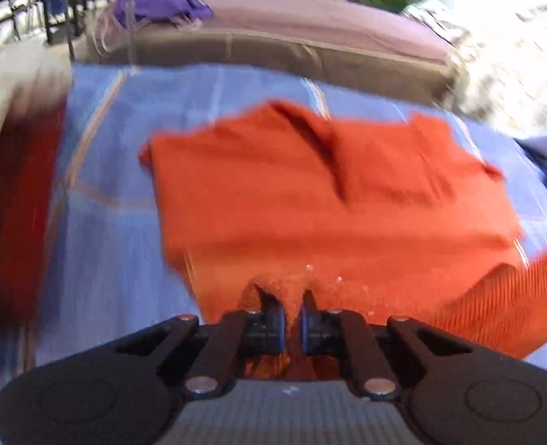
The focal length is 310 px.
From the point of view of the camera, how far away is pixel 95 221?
0.25m

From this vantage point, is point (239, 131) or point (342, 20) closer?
point (239, 131)

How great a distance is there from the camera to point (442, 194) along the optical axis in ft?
1.12

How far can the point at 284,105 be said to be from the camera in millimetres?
360

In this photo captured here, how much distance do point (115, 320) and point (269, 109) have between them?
0.29m

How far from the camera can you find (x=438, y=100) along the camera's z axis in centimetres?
93.5

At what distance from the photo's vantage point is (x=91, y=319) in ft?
0.68

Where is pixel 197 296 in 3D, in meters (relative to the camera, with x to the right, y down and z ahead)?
(-0.056, 0.054, 0.217)

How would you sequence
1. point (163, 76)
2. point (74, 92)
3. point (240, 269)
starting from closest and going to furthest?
1. point (240, 269)
2. point (74, 92)
3. point (163, 76)

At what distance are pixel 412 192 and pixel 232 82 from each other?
289mm

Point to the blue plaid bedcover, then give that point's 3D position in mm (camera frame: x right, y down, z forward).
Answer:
(115, 247), at (-142, 21, 250)

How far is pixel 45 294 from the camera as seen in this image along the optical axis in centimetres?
19.4

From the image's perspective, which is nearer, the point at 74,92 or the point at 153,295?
the point at 153,295

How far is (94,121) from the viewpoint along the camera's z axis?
0.983ft

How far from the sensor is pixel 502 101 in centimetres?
70.0

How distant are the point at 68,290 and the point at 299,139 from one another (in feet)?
0.94

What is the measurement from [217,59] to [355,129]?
0.49 meters

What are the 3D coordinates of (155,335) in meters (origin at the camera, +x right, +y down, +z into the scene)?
(-0.036, 0.034, 0.083)
